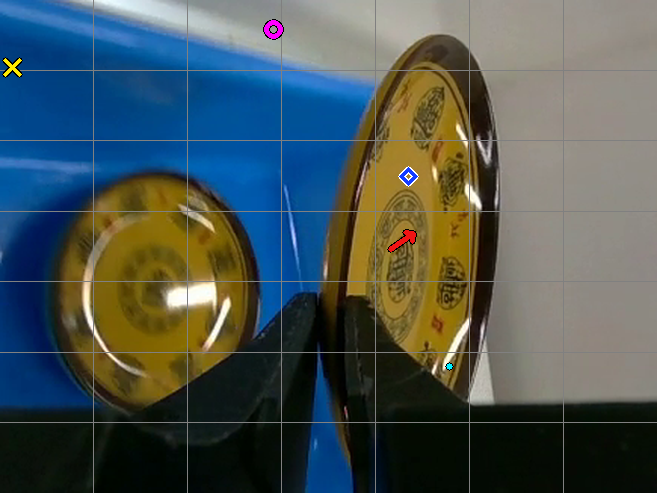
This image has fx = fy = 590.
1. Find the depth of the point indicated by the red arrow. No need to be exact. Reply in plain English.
The image puts the point indicated by the red arrow at a depth of 8in.
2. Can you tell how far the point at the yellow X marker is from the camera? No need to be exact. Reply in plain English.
The point at the yellow X marker sits 9in from the camera.
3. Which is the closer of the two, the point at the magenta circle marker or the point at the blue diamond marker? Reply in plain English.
Checking the point at the magenta circle marker against the point at the blue diamond marker, the one with less depth is the point at the blue diamond marker.
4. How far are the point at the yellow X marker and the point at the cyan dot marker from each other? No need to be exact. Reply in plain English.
The distance of the point at the yellow X marker from the point at the cyan dot marker is about 8in.
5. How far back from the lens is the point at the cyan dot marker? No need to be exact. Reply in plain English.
The estimated depth of the point at the cyan dot marker from the camera is 9in.
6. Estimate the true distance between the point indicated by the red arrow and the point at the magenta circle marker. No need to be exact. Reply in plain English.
The point at the magenta circle marker lies at a distance from the point indicated by the red arrow of about 14in.
